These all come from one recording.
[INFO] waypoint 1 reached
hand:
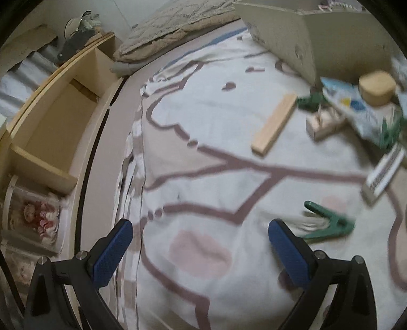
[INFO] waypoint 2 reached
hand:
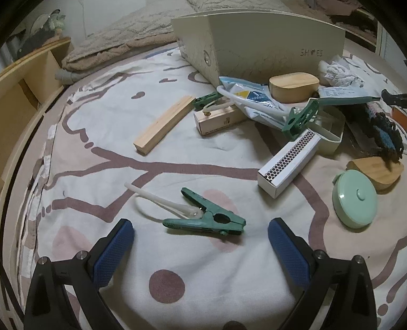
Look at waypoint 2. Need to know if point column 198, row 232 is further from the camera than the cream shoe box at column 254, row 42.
nope
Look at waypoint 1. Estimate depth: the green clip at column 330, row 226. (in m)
Roughly 0.093 m.
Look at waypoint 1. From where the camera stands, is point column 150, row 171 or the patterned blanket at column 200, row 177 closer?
The patterned blanket at column 200, row 177, it seems.
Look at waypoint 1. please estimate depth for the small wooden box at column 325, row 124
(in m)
The camera is 0.127 m from the small wooden box at column 325, row 124.
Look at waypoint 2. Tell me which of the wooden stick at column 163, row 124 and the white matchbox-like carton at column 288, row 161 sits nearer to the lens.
the white matchbox-like carton
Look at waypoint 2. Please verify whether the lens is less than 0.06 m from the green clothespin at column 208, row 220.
nope
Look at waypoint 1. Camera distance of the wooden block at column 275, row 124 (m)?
0.168 m.
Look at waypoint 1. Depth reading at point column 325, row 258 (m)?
It's roughly 0.055 m from the lens.
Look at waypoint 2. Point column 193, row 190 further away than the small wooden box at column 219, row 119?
nope
